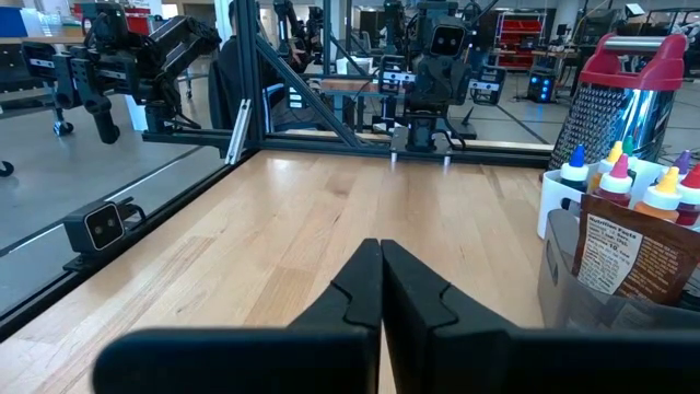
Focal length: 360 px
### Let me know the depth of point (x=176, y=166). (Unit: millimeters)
Close to 3042 mm.

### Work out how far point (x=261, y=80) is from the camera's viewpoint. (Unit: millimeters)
That's 746 mm.

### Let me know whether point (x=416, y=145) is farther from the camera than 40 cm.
yes

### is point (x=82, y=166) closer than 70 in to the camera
no

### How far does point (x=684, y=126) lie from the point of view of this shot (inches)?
128.6 in from the camera.

